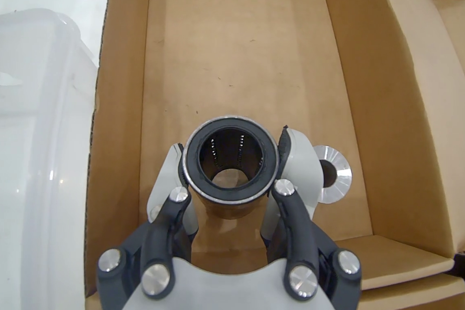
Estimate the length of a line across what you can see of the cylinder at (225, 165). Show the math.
Real span: about 5.1 cm
Opposite edges: (200, 197), (260, 125)
Span in pixels = sqrt((260 - 200)^2 + (197 - 125)^2) = 94 px
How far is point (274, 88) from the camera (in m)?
0.19
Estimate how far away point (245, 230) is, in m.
0.17
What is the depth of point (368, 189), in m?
0.17
